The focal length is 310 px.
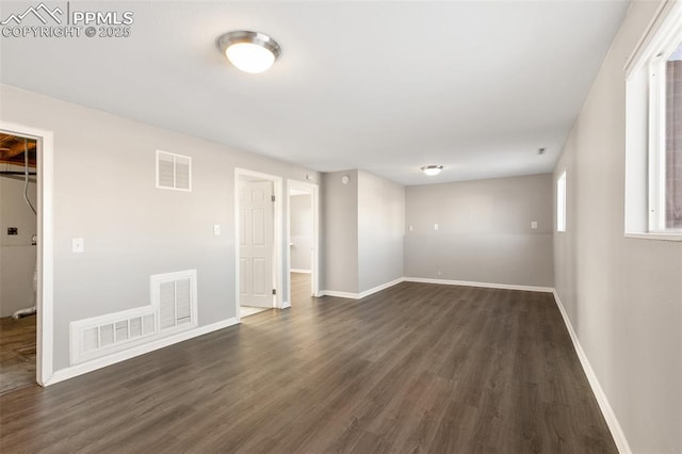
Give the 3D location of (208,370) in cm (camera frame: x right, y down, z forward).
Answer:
(-123, 133, 285)

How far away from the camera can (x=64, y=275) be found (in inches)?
106

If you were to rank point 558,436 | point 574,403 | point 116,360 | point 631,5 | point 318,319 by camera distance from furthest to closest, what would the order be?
point 318,319 → point 116,360 → point 574,403 → point 558,436 → point 631,5

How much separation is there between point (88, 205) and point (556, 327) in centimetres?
544

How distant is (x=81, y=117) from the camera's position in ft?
9.23

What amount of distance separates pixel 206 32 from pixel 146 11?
0.95ft

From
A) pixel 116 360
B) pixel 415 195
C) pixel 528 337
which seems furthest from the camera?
pixel 415 195

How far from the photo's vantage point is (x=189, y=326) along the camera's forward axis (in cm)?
369

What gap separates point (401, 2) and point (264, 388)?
109 inches

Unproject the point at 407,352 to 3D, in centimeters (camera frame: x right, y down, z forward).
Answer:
(70, 132, 325)

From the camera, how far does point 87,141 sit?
285cm

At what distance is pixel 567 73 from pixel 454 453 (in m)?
2.67

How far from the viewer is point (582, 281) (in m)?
2.96

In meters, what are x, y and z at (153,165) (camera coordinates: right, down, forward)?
(-2.04, -0.67, 3.36)

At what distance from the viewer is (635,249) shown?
157 centimetres

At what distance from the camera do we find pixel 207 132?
141 inches

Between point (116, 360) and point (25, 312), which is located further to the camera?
point (25, 312)

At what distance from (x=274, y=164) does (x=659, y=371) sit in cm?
466

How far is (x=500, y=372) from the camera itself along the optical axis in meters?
2.77

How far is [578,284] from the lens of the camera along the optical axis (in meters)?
3.18

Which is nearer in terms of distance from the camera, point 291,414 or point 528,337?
point 291,414

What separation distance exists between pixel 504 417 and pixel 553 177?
17.6ft

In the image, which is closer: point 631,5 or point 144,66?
point 631,5
